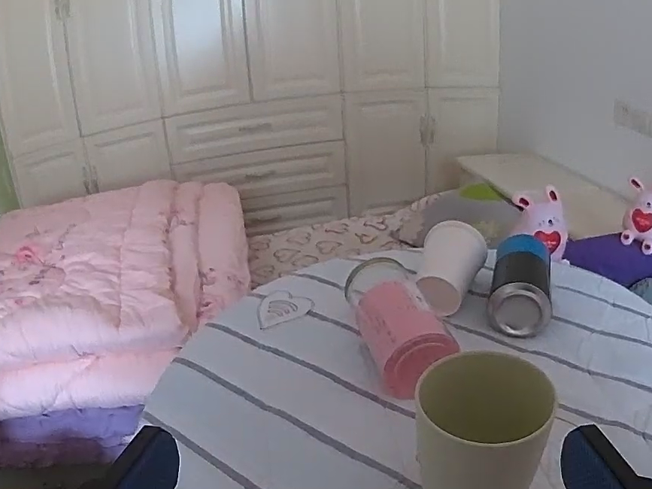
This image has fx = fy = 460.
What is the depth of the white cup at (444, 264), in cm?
48.4
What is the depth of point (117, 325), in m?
0.80
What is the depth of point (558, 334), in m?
0.44
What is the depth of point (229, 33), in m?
1.65
